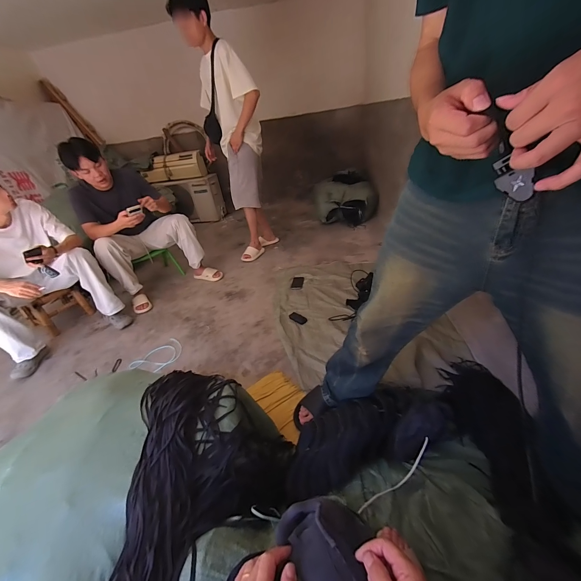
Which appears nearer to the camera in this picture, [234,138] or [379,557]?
[379,557]

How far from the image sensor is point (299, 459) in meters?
0.818

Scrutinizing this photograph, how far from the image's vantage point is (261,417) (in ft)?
2.921

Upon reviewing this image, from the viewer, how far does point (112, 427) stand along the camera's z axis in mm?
702

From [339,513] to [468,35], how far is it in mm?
743

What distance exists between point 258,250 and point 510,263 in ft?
7.096

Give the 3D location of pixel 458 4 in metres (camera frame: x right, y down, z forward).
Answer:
(0.239, -0.407, 0.387)

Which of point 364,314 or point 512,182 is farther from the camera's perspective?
point 364,314

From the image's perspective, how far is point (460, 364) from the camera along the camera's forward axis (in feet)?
4.089

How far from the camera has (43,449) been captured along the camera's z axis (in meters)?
0.665

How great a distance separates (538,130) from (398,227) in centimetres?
34.4

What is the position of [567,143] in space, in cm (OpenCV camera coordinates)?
(24.8, -13.2, 24.4)

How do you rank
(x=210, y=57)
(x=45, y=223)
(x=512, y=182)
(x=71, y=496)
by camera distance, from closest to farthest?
(x=512, y=182), (x=71, y=496), (x=45, y=223), (x=210, y=57)

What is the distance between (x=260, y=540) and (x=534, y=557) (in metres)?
0.620

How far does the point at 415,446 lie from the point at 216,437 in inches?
25.34

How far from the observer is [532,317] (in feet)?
1.607

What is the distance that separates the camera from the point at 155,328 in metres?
1.714

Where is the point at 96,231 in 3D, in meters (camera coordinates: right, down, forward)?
(-1.205, -0.365, 1.691)

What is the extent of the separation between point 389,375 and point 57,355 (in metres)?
1.952

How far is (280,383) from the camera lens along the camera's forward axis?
123.3cm

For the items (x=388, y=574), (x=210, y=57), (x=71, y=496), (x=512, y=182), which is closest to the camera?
(x=512, y=182)

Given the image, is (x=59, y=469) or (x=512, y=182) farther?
(x=59, y=469)

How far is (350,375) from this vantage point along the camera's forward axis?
987mm
